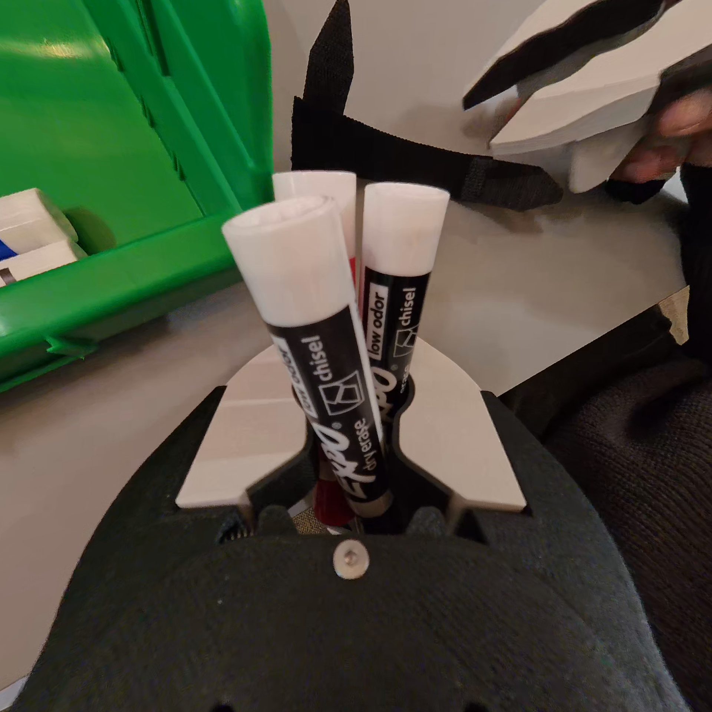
Input: What's the z-distance of point (292, 77) from the camera? (in mm)
Output: 147 millimetres
Input: I need to know if point (603, 421) is closer than 400 millimetres to the camera.
Output: yes
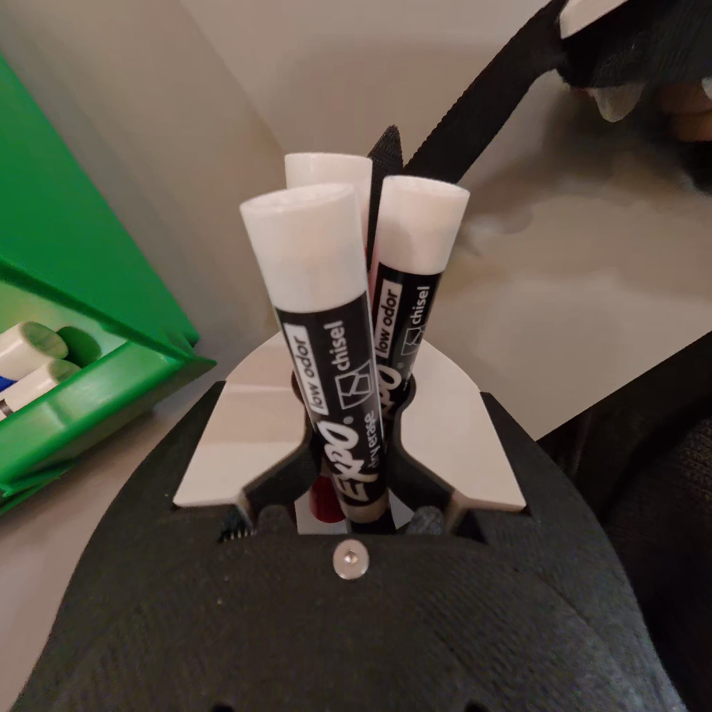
Input: What's the z-distance of point (514, 444) from the camera? (in mm)
Output: 76 millimetres
Input: I need to know if point (137, 100) is closer than 300 millimetres to the camera.
Output: yes
